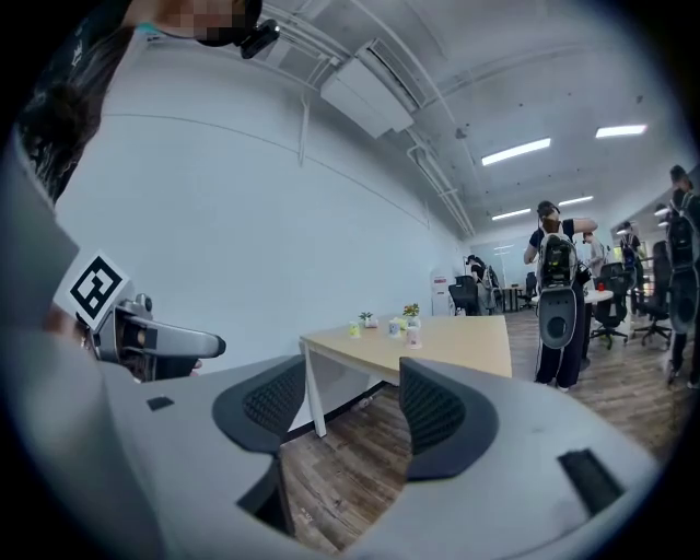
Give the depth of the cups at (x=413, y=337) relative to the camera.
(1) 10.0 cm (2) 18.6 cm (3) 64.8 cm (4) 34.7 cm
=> (3) 64.8 cm
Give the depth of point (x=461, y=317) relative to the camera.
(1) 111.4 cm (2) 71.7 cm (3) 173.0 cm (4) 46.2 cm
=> (1) 111.4 cm
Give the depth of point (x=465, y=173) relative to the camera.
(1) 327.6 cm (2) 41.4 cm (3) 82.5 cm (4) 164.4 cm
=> (1) 327.6 cm
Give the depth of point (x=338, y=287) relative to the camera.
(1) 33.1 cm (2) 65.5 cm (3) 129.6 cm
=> (3) 129.6 cm
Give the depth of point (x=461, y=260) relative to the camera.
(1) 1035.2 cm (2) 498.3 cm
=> (2) 498.3 cm
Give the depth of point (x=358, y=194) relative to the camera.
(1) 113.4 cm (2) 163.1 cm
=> (2) 163.1 cm
